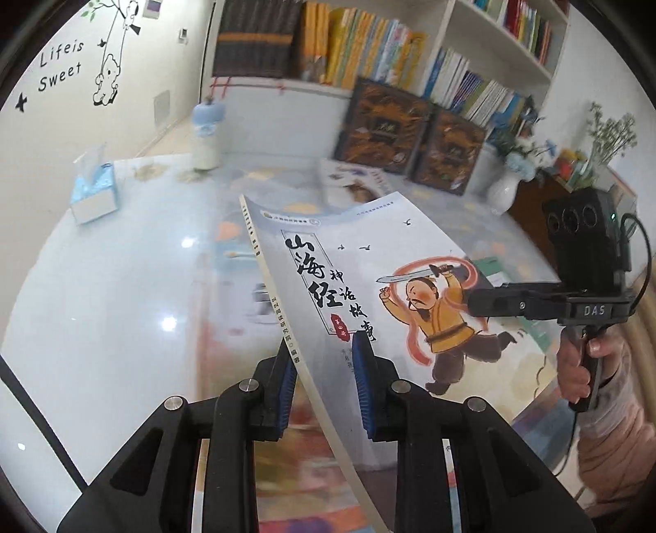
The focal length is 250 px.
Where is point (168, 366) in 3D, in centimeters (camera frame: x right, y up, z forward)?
(-15.1, -9.0, 19.5)

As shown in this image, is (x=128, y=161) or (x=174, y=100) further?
(x=174, y=100)

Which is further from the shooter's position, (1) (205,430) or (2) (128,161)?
(2) (128,161)

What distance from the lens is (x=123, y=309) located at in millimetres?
218

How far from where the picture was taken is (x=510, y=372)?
0.400 feet

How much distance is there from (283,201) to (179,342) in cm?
28.1

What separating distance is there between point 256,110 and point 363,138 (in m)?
0.26

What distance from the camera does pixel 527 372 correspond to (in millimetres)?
120

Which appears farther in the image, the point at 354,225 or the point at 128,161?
the point at 128,161

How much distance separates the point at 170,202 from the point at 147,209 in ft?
0.14

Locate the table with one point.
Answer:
[103,287]

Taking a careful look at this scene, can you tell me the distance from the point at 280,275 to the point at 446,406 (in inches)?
3.99

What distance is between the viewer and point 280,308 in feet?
0.38

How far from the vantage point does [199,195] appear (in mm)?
386

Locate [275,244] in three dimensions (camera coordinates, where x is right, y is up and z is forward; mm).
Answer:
(-31, 17, 150)

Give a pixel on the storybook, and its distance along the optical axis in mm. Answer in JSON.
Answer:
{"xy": [369, 287], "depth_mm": 165}

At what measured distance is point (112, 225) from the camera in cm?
29.4

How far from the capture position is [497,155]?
63.4 cm

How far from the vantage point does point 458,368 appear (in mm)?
128
